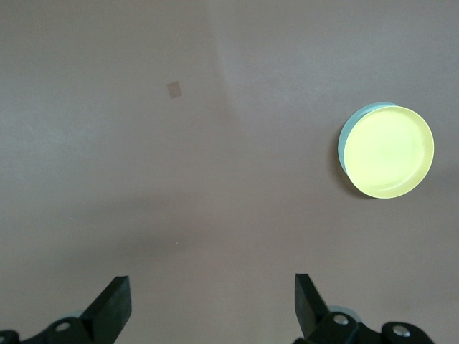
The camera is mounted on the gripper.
The yellow plate is roughly 18.4 centimetres across.
The yellow plate appears at a camera distance of 57.7 centimetres.
